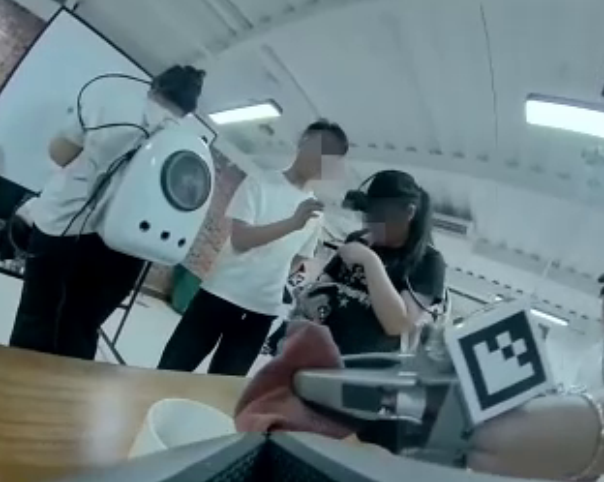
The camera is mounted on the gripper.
Q1. which one is more distant the mug at (x=184, y=422) or the surface at (x=229, y=153)
A1. The surface at (x=229, y=153)

Q2. which one is more distant the surface at (x=171, y=297) or the surface at (x=488, y=455)
A2. The surface at (x=171, y=297)

Q3. which one is more distant the surface at (x=45, y=66) or the surface at (x=380, y=128)
A3. The surface at (x=380, y=128)

Q4. which one is more distant the surface at (x=492, y=331) or the surface at (x=374, y=78)
A4. The surface at (x=374, y=78)

